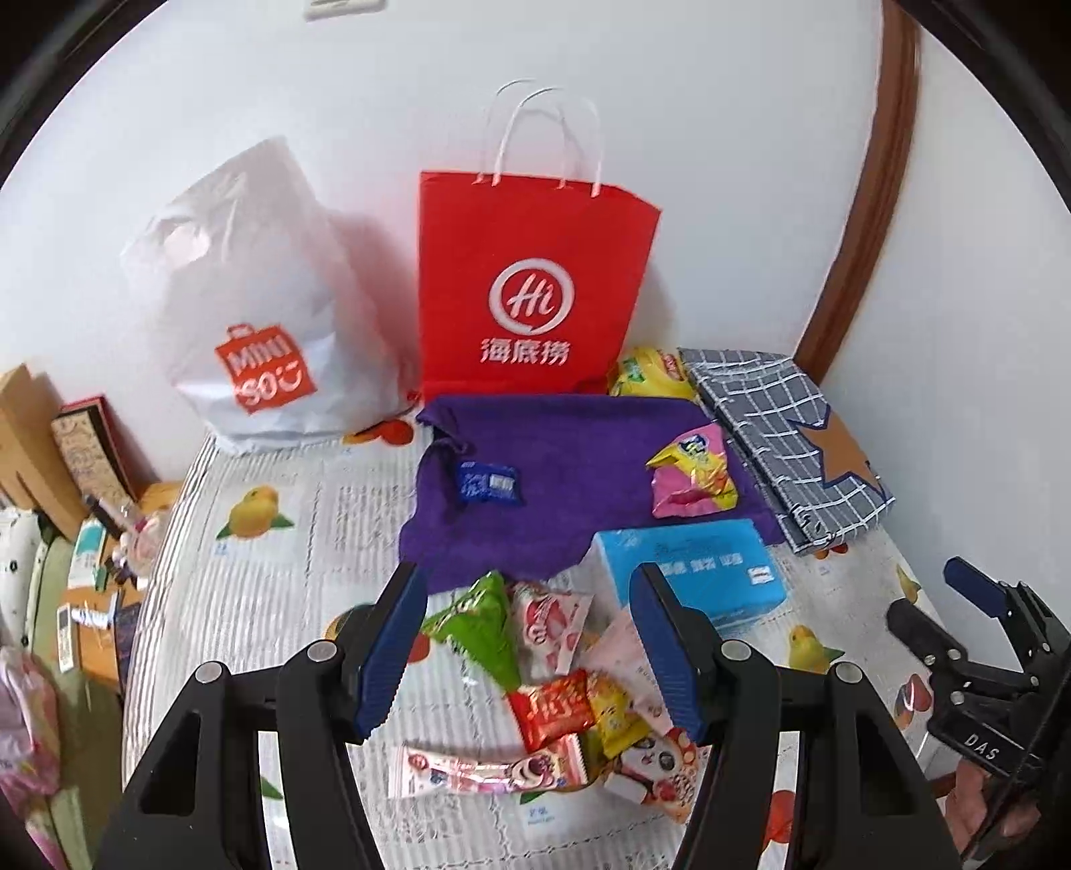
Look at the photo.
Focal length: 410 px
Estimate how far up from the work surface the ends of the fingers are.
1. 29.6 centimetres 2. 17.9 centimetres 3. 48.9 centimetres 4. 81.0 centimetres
2
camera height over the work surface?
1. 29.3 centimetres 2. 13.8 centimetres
1
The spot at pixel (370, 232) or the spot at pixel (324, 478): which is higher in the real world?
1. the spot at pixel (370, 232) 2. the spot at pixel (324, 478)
1
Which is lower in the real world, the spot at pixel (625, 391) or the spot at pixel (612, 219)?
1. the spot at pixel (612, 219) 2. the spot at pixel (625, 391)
2
